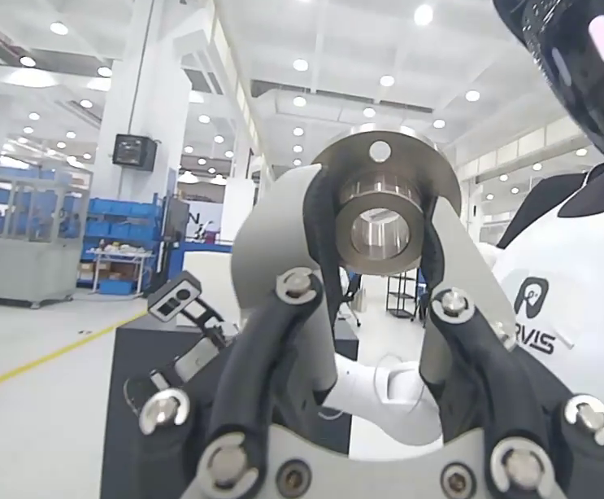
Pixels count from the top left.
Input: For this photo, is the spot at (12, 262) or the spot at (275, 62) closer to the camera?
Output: The spot at (12, 262)
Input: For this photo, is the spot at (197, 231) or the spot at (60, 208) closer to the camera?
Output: The spot at (60, 208)
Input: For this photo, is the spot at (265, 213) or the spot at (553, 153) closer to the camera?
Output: The spot at (265, 213)
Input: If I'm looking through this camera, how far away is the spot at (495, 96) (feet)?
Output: 20.5 ft
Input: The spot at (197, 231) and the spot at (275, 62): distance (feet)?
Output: 11.3 ft
